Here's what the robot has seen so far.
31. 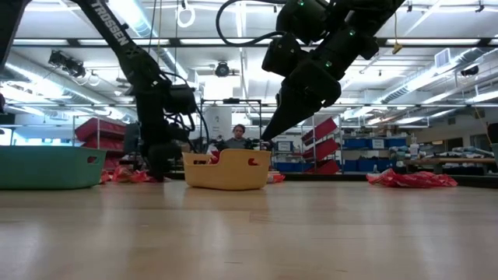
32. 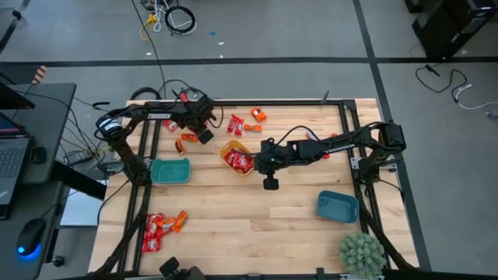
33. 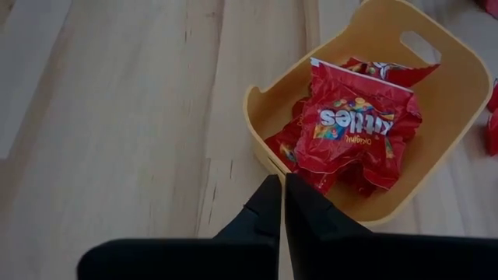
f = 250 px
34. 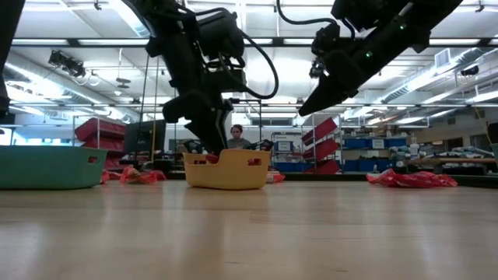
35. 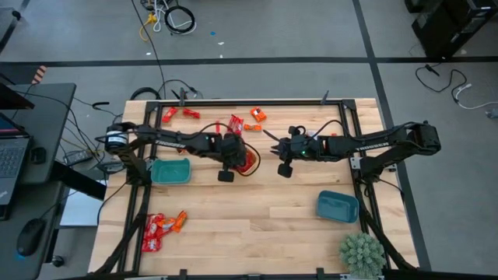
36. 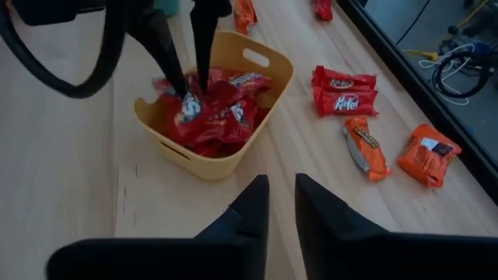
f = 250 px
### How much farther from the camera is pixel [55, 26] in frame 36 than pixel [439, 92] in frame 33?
144 mm

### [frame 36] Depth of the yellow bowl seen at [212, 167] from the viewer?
around 208 mm

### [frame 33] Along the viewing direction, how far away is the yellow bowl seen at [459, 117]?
around 164 mm

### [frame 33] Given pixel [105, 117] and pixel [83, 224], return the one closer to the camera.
pixel [83, 224]

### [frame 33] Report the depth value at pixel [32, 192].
around 171 mm

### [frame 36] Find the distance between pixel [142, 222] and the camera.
around 215 mm

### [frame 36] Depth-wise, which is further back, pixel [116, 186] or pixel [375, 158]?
pixel [375, 158]

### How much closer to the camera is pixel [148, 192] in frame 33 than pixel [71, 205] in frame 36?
36 mm

